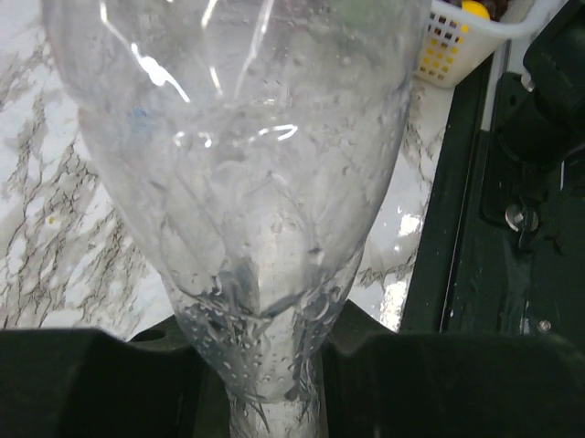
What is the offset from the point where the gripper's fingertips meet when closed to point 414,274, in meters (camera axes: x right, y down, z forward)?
(0.112, 0.026, 0.167)

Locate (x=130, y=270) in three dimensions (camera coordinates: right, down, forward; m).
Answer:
(-0.142, 0.041, 0.307)

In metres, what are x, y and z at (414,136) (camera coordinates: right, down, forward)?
(0.126, -0.092, 0.376)

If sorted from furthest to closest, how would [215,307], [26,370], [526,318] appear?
[526,318] > [215,307] > [26,370]

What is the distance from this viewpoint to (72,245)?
0.315 metres

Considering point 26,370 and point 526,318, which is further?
point 526,318

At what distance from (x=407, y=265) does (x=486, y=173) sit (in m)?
0.132

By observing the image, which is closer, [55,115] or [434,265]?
[434,265]

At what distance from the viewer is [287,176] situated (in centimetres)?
5.2

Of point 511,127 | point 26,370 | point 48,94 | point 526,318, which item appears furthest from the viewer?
point 48,94

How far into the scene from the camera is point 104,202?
1.094 ft

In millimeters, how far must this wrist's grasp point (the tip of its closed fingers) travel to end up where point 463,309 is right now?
224

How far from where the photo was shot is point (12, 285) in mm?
299

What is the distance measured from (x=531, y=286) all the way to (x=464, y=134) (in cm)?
17.0

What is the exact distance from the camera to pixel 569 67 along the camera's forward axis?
261 millimetres

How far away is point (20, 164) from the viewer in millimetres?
347

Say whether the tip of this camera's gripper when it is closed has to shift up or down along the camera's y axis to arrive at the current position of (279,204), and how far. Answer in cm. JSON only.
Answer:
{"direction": "up", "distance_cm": 2.1}

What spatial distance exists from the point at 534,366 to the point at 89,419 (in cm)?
4.4

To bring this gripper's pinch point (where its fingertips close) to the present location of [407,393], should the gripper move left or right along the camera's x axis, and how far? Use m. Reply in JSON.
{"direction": "right", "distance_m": 0.016}

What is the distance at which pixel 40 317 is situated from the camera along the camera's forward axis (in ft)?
0.947

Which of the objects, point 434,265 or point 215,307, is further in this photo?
point 434,265

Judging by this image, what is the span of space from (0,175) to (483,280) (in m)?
0.463

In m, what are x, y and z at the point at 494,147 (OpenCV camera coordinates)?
(0.206, -0.079, 0.367)

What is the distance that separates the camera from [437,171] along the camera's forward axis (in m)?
0.362

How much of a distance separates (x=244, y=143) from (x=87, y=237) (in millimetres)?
321

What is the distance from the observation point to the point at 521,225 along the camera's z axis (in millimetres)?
330

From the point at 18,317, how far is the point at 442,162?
1.342 feet
